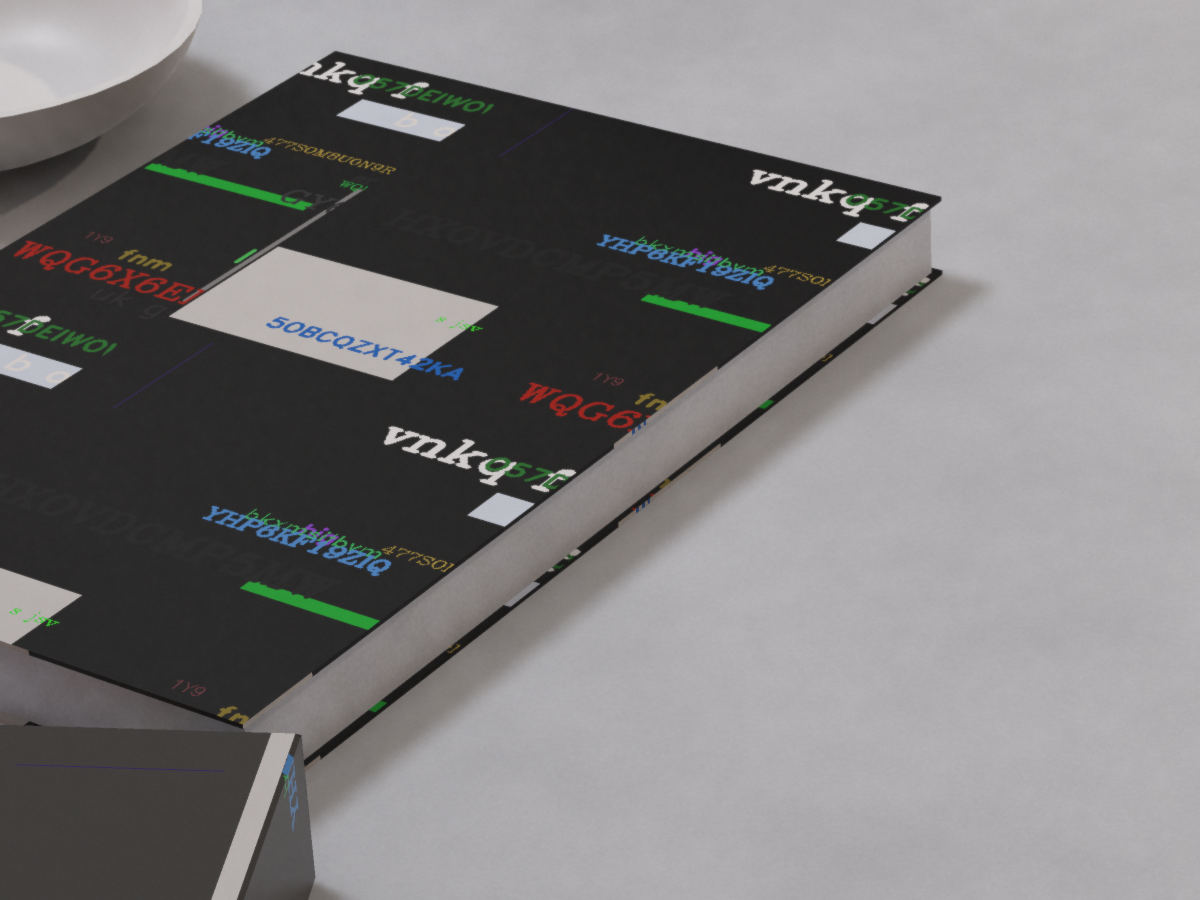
Looking at this photo, what's the depth of the surface at [656, 50]? Reply in plain English.
The surface at [656, 50] is at a depth of 103.4 cm.
Quick one: the book at [384, 384] or the surface at [100, 38], which is farther out from the camera? Reply in plain English.
Out of the surface at [100, 38] and the book at [384, 384], the one further from the camera is the surface at [100, 38].
How far does the surface at [441, 292] lie from the point of view of this shot? Reply in plain English.
From where the picture was taken, the surface at [441, 292] is about 88.9 cm away.
Work out how far the surface at [556, 294] is from the camera's viewpoint. Reply in plain English.
From where the picture was taken, the surface at [556, 294] is about 88.5 cm away.
Distance of the surface at [100, 38] relative to the book at [384, 384]? Reply in plain English.
Straight-line distance, the book at [384, 384] to the surface at [100, 38]: 21.2 cm.
Not the pixel distance, the real one: how far is the surface at [169, 614] from the surface at [556, 294]? Reply in plain English.
A string stretched from the surface at [169, 614] to the surface at [556, 294] would measure 13.8 cm.
